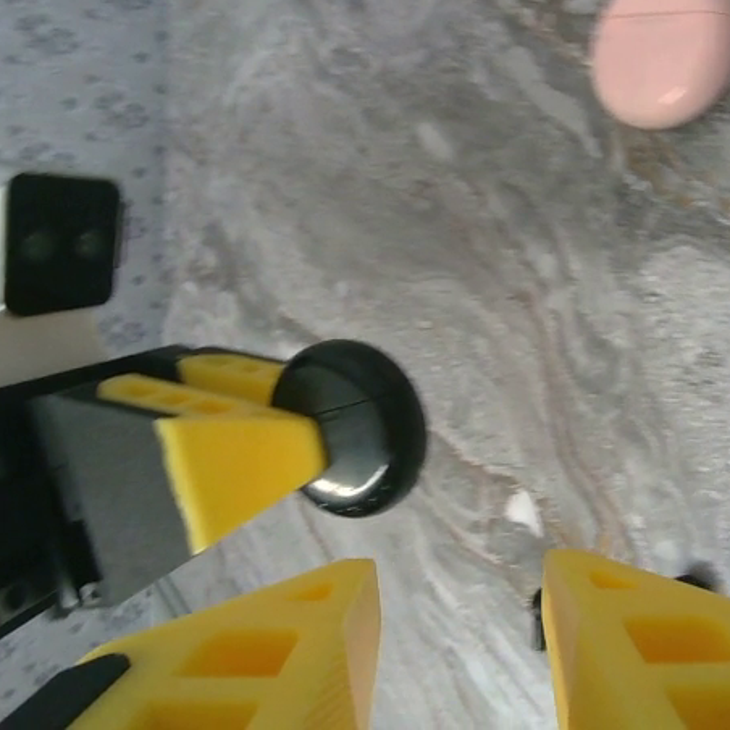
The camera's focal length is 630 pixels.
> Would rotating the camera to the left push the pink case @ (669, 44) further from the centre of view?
yes
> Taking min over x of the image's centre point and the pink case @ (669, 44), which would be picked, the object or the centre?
the centre
